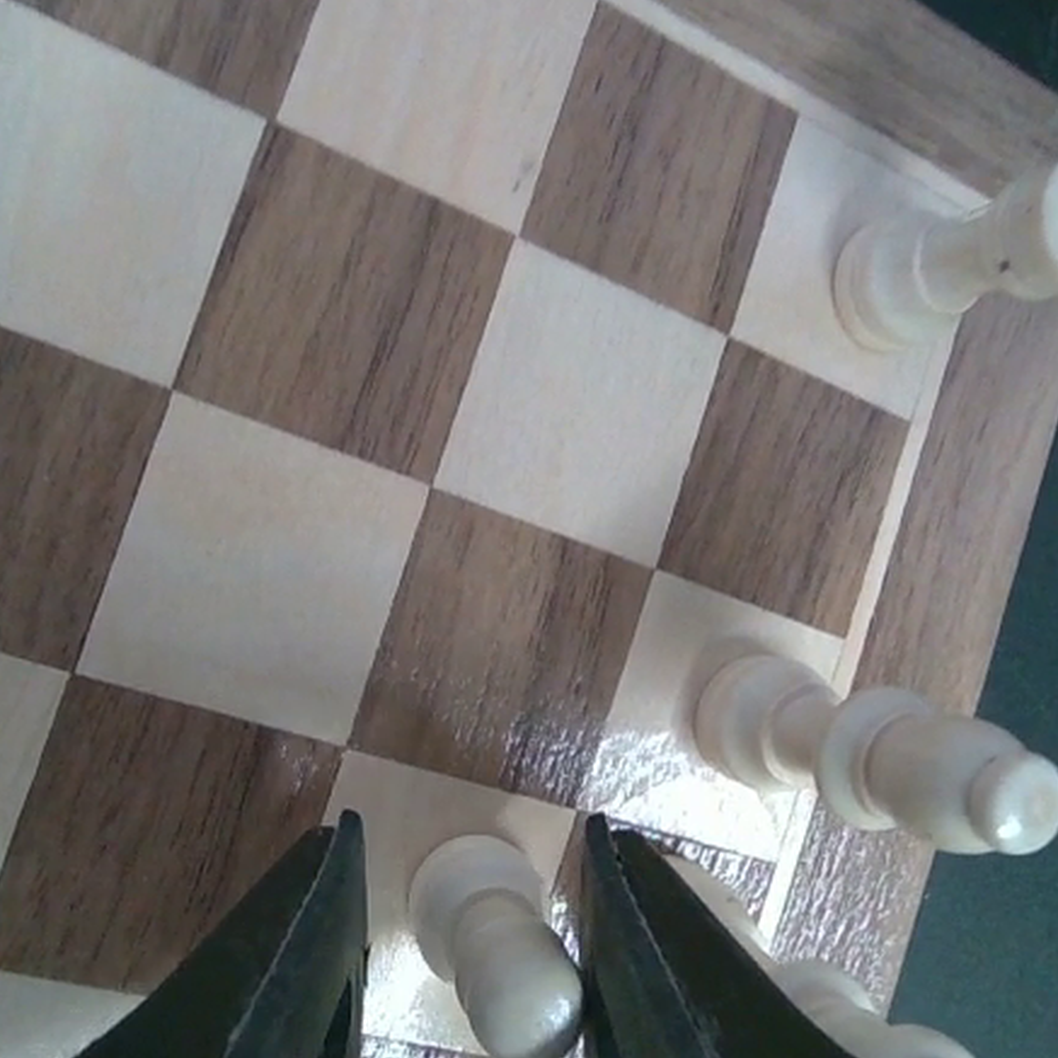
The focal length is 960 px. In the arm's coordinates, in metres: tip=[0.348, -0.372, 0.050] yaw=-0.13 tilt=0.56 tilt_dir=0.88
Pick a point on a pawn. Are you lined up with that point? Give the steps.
Pawn: at (475, 897)
Going straight down, the gripper lands at: (477, 879)
Offset right in the picture ≈ 0.002 m
Offset up in the picture ≈ -0.004 m
Picture right, in the arm's axes = (cos(yaw), sin(yaw)) = (cos(-0.13), sin(-0.13)) = (0.992, -0.130)
Picture up, in the arm's axes = (-sin(yaw), cos(yaw)) = (0.130, 0.992)
Move = offset right × picture right + offset up × picture up = 0.002 × (0.992, -0.130) + (-0.004) × (0.130, 0.992) = (0.001, -0.004) m
New position = tip + move = (0.348, -0.372) + (0.001, -0.004) = (0.349, -0.376) m
Length of the move = √(0.001² + (-0.004)²) = 0.004 m
Lined up (within 0.02 m)? 0.004 < 0.02, so yes
